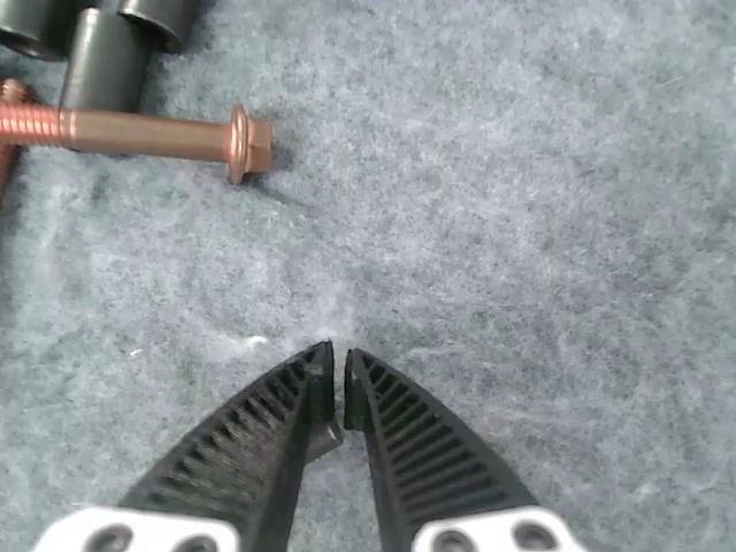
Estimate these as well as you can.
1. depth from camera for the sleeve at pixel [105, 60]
about 13.4 cm
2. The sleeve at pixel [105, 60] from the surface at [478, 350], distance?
about 12.4 cm
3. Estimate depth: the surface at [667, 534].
about 13.5 cm
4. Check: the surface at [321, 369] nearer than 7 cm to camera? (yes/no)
no
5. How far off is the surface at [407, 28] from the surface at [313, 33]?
about 2.7 cm
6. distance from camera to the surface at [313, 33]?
about 14.9 cm
